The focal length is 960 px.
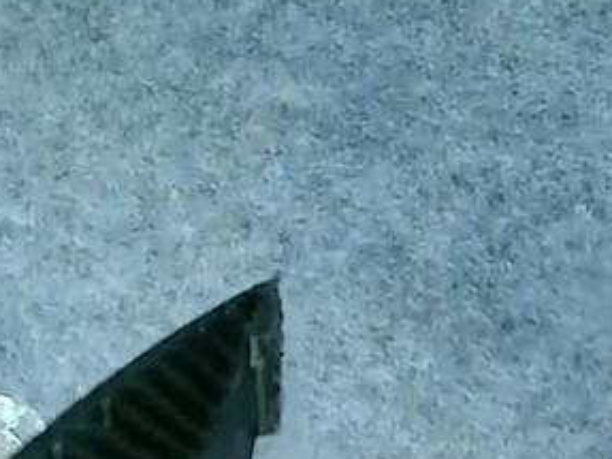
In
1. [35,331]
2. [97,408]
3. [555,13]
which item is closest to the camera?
[97,408]

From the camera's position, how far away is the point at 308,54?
0.245 metres

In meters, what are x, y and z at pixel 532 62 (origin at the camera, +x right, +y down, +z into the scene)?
(0.053, -0.039, 0.224)

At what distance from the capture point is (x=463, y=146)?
0.767ft

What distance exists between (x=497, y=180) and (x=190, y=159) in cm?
8.4

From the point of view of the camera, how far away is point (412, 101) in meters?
0.237

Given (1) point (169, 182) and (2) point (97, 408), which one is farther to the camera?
(1) point (169, 182)

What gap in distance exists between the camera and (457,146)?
23.4cm

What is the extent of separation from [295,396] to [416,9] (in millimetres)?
107

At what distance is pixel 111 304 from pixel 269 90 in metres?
0.080

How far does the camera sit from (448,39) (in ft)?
0.757

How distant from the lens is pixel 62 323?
0.288m

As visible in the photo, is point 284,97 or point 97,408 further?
point 284,97

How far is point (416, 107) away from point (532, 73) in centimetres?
2.9

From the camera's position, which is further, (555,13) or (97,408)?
(555,13)

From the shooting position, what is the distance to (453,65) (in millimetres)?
231

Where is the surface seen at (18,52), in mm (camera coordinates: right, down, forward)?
(-84, -52, 280)

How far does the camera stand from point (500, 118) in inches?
9.02

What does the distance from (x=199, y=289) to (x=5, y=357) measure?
0.236 ft

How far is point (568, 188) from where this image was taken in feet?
0.741

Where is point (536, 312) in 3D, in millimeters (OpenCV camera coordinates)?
(56, 20, 233)

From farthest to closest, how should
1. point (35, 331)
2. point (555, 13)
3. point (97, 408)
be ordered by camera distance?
point (35, 331)
point (555, 13)
point (97, 408)

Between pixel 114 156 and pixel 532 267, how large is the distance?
12.0 centimetres
